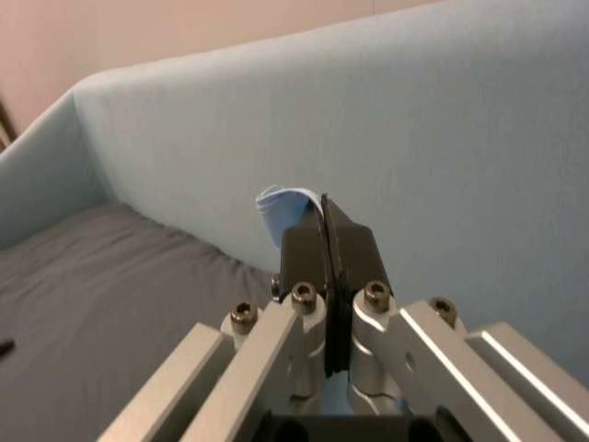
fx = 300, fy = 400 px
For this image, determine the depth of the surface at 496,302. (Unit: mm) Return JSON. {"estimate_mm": 420}
